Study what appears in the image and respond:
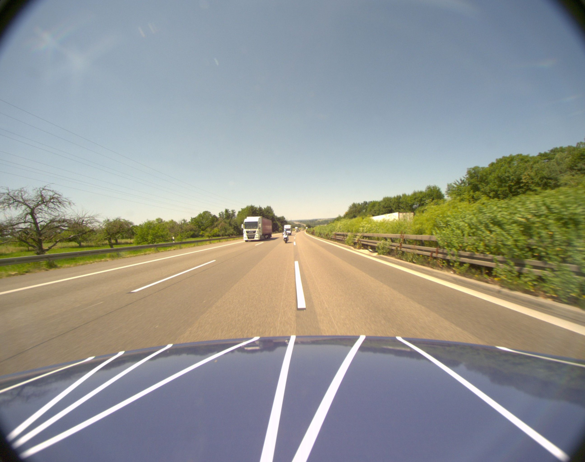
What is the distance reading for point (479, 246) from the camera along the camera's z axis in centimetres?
551

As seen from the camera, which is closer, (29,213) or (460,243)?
(460,243)

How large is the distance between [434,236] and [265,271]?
6.53 m

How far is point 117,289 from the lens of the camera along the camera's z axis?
6.41 m

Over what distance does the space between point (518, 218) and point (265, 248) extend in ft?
54.0

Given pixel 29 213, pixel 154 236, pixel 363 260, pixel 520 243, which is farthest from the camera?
pixel 154 236

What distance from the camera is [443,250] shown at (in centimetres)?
747

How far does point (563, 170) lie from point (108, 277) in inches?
1679

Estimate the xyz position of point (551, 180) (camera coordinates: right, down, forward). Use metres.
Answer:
(32.99, -6.72, 26.31)

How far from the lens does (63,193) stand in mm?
25492

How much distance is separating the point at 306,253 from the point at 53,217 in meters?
34.2

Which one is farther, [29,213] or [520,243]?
[29,213]

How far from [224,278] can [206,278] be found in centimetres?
68

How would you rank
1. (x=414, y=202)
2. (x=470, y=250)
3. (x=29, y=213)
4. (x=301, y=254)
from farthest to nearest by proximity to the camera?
(x=414, y=202), (x=29, y=213), (x=301, y=254), (x=470, y=250)

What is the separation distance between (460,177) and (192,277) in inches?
2063

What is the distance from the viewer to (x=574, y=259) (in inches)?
139

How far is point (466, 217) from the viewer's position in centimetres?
619

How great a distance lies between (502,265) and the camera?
470 cm

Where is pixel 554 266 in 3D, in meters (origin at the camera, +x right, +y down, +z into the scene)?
(4.74, 0.61, 3.74)

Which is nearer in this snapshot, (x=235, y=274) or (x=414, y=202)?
(x=235, y=274)

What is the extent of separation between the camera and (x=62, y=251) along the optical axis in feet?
125

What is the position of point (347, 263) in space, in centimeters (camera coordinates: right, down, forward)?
(267, 148, 1026)

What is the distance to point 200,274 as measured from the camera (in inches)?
323
